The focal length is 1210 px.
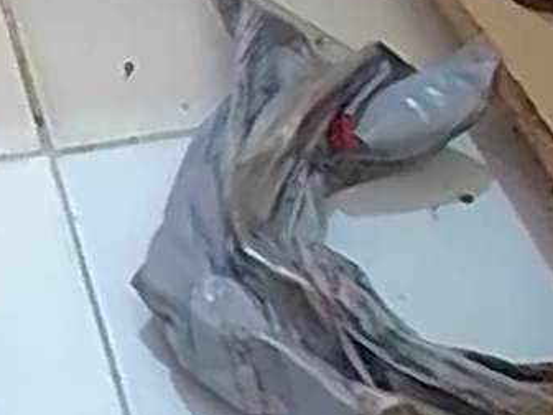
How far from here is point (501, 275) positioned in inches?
23.26

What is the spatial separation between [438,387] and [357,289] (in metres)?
0.053

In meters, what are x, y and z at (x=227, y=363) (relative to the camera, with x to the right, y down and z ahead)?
(-0.020, 0.063, 0.496)

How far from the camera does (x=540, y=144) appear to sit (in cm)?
57.0

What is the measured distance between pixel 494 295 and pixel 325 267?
0.337ft

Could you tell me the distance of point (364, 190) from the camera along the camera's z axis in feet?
2.067

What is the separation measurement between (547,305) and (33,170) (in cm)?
25.9

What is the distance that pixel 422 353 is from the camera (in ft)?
1.601

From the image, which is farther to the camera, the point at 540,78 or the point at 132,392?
the point at 540,78

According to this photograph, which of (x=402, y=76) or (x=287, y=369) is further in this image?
(x=402, y=76)

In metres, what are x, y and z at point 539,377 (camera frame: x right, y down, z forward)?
(0.102, 0.066, 0.482)

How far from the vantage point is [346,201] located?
0.624 m

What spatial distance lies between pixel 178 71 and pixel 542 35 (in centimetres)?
19.5

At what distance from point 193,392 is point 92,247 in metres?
0.098

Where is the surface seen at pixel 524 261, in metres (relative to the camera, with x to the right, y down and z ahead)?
(0.120, 0.026, 0.597)

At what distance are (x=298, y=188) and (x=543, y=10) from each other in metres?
0.166

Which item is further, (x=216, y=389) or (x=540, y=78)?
(x=540, y=78)

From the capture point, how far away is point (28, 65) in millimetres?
657

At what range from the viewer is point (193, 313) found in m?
0.498

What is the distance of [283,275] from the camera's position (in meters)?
0.520

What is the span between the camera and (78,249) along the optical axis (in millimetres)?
575
